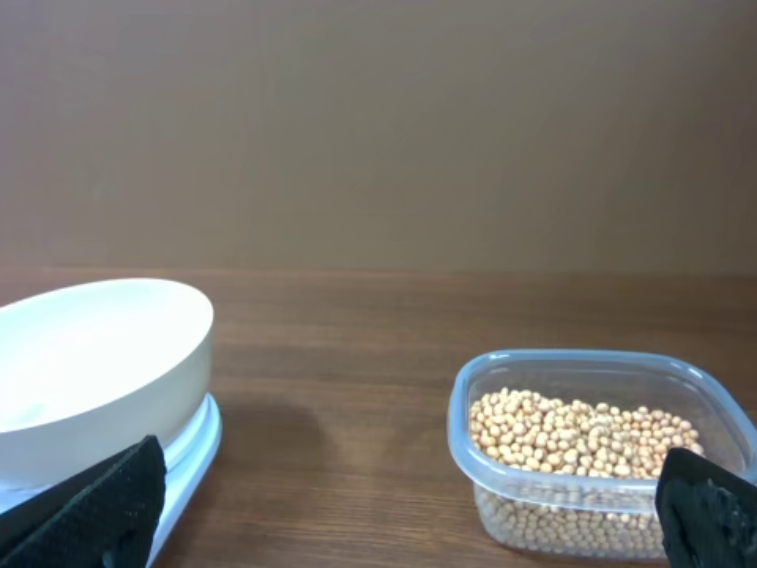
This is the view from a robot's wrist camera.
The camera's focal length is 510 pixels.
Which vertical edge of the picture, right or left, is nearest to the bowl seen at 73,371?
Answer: left
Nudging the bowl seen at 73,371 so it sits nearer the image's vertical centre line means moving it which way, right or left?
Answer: right
